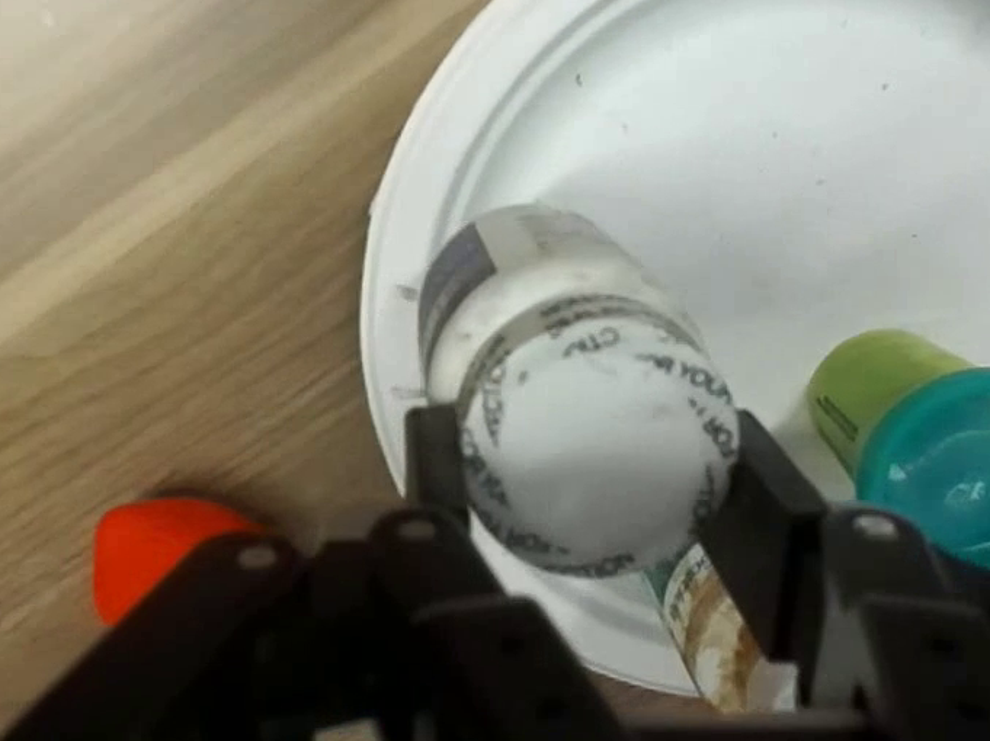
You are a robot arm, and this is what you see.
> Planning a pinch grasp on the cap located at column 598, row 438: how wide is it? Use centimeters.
~3.9 centimeters
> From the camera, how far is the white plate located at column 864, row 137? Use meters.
~0.265 meters
